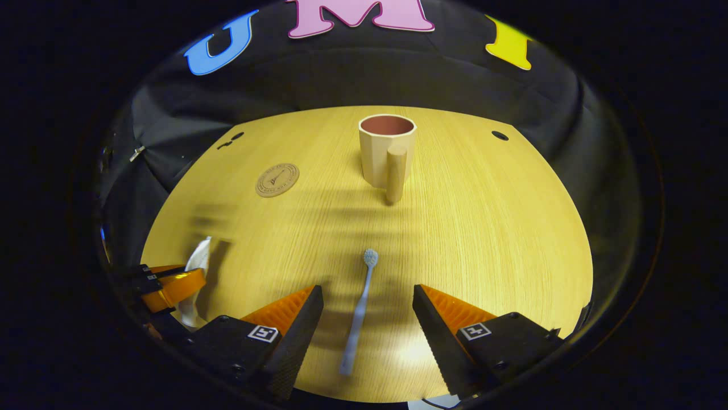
Quick one: depth of pixel (491, 184) in centimeters? Answer: 26.7 cm
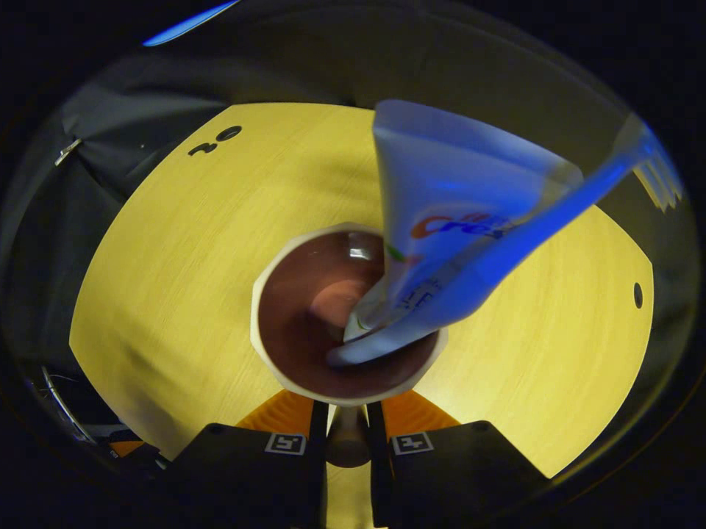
Quick one: depth of pixel (195, 296) in centimeters? Answer: 23.2 cm
